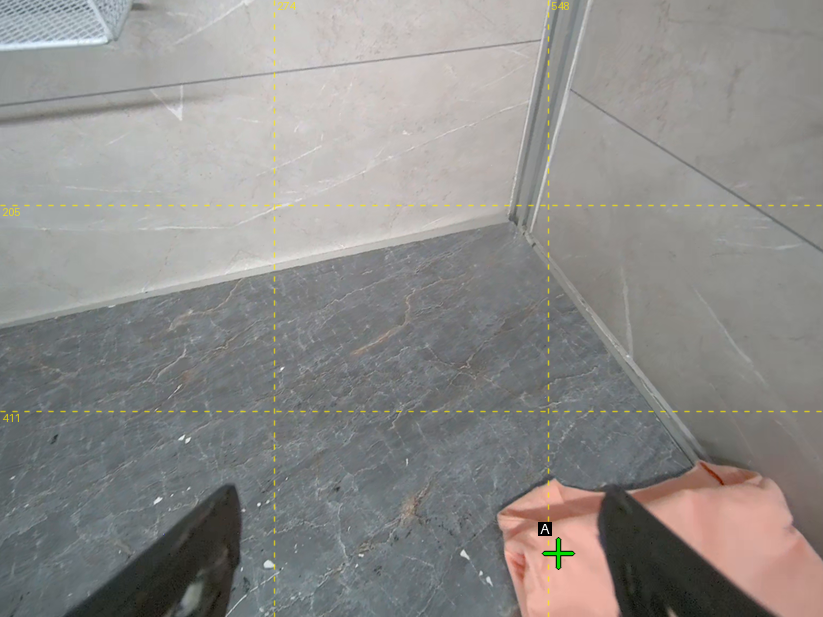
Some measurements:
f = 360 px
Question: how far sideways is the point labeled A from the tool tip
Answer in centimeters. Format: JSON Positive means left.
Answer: {"left_cm": -10.9}

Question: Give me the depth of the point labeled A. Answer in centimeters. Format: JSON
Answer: {"answer_cm": 27.8}

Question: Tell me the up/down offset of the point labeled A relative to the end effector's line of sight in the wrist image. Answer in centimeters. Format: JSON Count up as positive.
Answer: {"up_cm": -20.3}

